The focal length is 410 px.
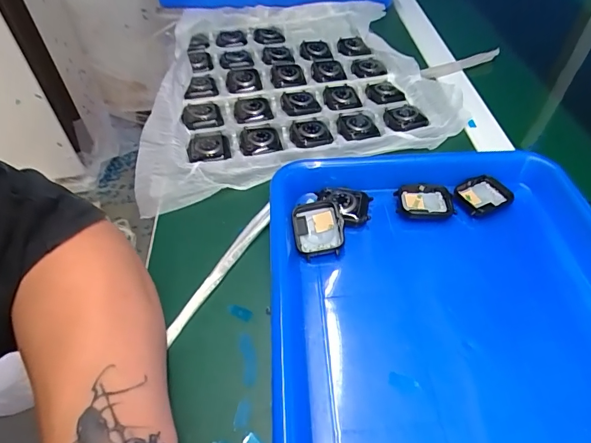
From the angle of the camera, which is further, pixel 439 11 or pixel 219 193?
pixel 439 11

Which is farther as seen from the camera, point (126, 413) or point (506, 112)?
point (506, 112)

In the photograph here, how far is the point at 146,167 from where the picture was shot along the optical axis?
369mm

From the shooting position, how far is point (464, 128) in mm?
416

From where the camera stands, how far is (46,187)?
0.27 m

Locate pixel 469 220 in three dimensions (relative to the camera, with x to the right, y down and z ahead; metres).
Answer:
(0.144, -0.001, 0.327)

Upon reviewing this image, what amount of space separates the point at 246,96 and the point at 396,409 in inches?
14.04

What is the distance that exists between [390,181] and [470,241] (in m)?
0.08

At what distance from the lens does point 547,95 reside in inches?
34.81

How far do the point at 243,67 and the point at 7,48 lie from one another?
95.6 centimetres

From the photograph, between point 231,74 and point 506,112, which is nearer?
point 231,74

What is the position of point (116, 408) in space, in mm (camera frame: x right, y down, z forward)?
(-80, 84, 192)

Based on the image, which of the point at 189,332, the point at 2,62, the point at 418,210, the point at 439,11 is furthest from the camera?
the point at 2,62

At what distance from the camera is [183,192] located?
36.4 cm

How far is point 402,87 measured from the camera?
44.5 centimetres

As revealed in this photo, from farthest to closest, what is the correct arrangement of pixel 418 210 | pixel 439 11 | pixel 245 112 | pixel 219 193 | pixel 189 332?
1. pixel 439 11
2. pixel 245 112
3. pixel 219 193
4. pixel 418 210
5. pixel 189 332

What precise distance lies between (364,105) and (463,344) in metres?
0.27

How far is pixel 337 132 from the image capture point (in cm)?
41.2

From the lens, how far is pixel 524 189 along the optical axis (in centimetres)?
34.4

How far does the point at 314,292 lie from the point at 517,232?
6.90 inches

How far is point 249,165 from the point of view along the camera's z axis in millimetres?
375

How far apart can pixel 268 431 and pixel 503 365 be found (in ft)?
0.51

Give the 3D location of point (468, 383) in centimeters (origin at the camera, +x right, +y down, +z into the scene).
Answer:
(10.8, 10.1, 24.7)
